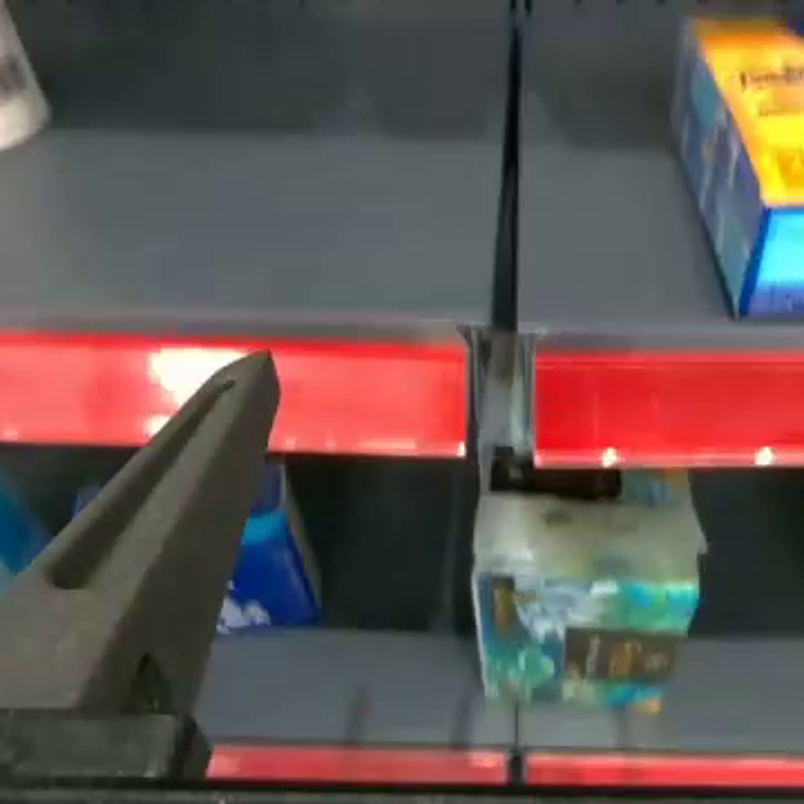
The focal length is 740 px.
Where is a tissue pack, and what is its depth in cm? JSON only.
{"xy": [586, 566], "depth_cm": 43.2}
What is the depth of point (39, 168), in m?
0.328
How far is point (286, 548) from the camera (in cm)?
55.0
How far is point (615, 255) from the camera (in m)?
0.280
